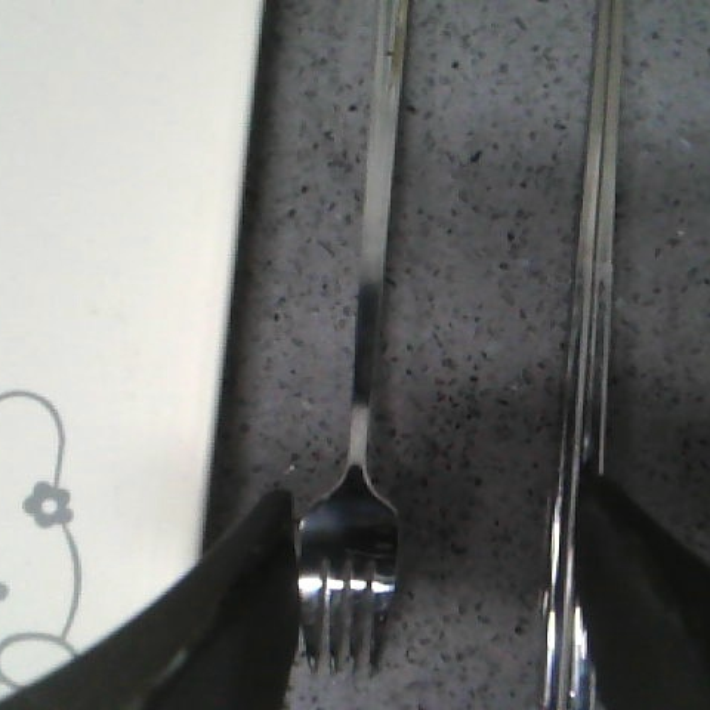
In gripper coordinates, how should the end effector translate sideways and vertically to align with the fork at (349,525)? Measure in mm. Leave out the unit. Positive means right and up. [-21, -33]
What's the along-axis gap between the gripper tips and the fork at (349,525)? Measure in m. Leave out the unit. 0.051
